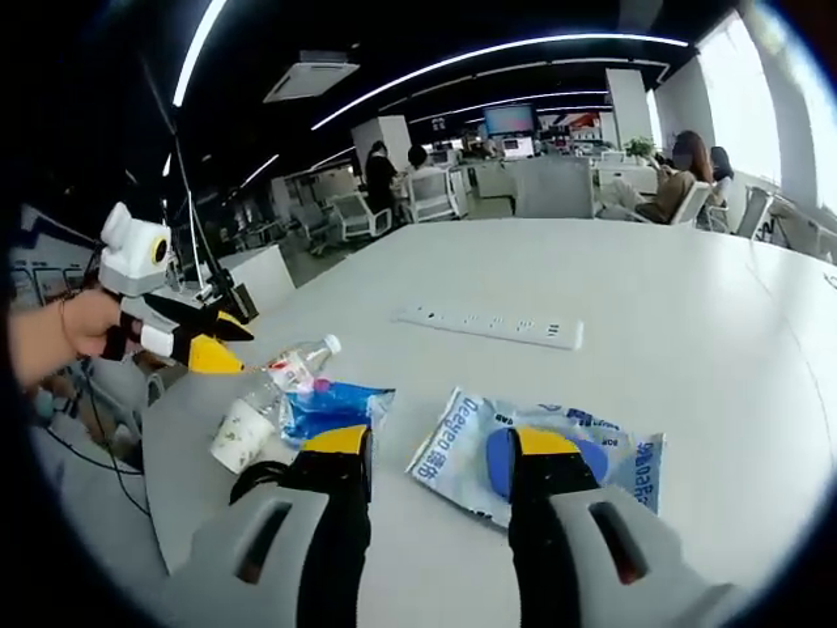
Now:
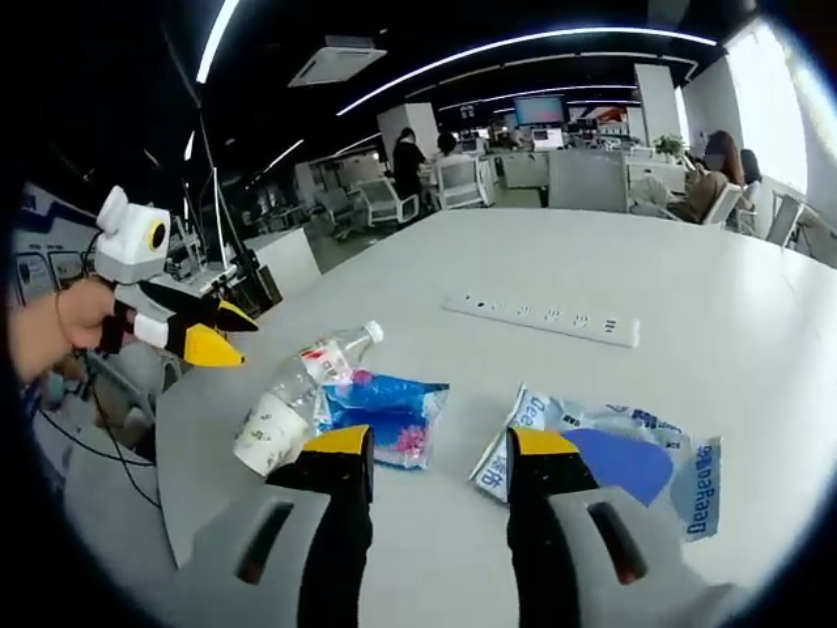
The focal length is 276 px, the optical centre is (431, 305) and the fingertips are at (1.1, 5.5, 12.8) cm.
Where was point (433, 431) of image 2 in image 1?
[379, 430]
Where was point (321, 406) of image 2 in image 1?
[285, 410]
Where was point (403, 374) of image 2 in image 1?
[357, 381]
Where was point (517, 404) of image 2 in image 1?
[449, 405]
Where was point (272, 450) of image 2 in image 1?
[243, 450]
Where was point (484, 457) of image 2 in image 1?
[419, 452]
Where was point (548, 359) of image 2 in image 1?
[488, 363]
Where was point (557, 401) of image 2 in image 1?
[490, 401]
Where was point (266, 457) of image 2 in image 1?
[238, 456]
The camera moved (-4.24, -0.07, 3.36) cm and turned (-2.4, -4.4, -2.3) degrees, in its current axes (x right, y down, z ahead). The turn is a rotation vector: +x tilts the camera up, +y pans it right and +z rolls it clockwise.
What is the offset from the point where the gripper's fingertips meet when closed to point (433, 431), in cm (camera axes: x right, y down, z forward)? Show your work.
In image 1: (379, 430)
Lens distortion: too large to triangulate
Estimated depth ≈ 25.1 cm
Right of the camera ≈ 0.2 cm
Down from the camera ≈ 12.4 cm
Offset = (right, down, depth) − fingertips = (0.2, 12.4, 25.1) − (1.1, 5.5, 12.8) = (-0.9, 6.9, 12.3) cm
Would closing now pinch that exact spot? no
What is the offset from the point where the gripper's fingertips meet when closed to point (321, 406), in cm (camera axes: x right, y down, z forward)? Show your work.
In image 1: (285, 410)
Lens distortion: too large to triangulate
Estimated depth ≈ 28.4 cm
Right of the camera ≈ -12.7 cm
Down from the camera ≈ 11.6 cm
Offset = (right, down, depth) − fingertips = (-12.7, 11.6, 28.4) − (1.1, 5.5, 12.8) = (-13.8, 6.1, 15.6) cm
Would closing now pinch that exact spot? no
